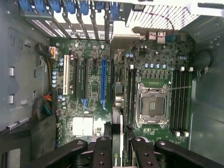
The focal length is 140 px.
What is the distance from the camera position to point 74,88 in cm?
30.5

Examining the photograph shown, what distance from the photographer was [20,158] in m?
0.187

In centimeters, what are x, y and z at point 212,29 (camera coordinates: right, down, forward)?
(15.9, -8.9, 21.5)

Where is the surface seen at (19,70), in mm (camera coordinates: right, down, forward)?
(-139, -22, 204)

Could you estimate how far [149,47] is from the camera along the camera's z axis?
312 mm

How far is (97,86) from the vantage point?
1.022 feet

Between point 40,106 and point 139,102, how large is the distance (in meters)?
0.203

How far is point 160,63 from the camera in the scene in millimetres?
315

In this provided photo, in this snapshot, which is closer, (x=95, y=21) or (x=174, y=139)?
(x=95, y=21)

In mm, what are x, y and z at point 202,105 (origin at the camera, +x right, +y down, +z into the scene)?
(190, 41, 286)

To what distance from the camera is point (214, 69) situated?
0.830ft

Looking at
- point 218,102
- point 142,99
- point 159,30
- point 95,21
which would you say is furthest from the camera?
point 142,99

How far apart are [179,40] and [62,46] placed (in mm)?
263

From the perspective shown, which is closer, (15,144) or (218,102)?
(15,144)

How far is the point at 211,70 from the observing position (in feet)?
0.862

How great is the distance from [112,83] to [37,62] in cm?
15.6

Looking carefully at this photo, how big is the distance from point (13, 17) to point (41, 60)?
0.285 ft

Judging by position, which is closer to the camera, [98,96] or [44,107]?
[44,107]

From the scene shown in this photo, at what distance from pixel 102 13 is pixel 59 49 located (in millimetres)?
148

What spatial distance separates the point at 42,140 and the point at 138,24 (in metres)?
0.270

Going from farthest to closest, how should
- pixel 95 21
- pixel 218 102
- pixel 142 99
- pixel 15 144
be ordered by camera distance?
1. pixel 142 99
2. pixel 218 102
3. pixel 95 21
4. pixel 15 144

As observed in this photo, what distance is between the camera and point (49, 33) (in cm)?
27.2

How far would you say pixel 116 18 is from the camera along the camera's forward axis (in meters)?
0.202
